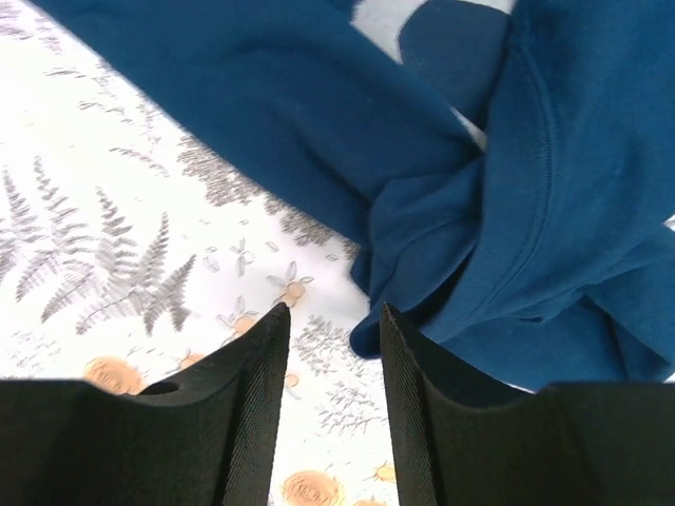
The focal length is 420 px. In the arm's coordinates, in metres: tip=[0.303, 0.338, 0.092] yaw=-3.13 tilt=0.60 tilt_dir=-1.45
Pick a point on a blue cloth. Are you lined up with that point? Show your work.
Blue cloth: pixel (525, 250)
Going straight down, the gripper lands at: (346, 255)
Error right in the image ≈ 0.071 m
Error up in the image ≈ 0.019 m
Image right, in the arm's axes = (cos(yaw), sin(yaw)) = (cos(-3.13), sin(-3.13)) = (-1.000, -0.012)
Image up, in the arm's axes = (-sin(yaw), cos(yaw)) = (0.012, -1.000)
Move = error right · image right + error up · image up = 0.071 · (-1.000, -0.012) + 0.019 · (0.012, -1.000) = (-0.071, -0.020) m
Target = tip + move = (0.303, 0.338) + (-0.071, -0.020) = (0.232, 0.318) m
Length of the move = √((-0.071)² + (-0.020)²) = 0.074 m
Lined up (within 0.02 m)? 0.074 ≥ 0.02, so no
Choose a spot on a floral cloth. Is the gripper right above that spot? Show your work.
Floral cloth: pixel (143, 253)
Going straight down, the gripper lands at: (346, 255)
Error right in the image ≈ -0.112 m
Error up in the image ≈ -0.001 m
Image right, in the arm's axes = (cos(yaw), sin(yaw)) = (cos(-3.13), sin(-3.13)) = (-1.000, -0.012)
Image up, in the arm's axes = (-sin(yaw), cos(yaw)) = (0.012, -1.000)
Move = error right · image right + error up · image up = -0.112 · (-1.000, -0.012) + (-0.001) · (0.012, -1.000) = (0.112, 0.002) m
Target = tip + move = (0.303, 0.338) + (0.112, 0.002) = (0.415, 0.340) m
Length of the move = √(0.112² + 0.002²) = 0.112 m
Lined up (within 0.02 m)? 0.112 ≥ 0.02, so no
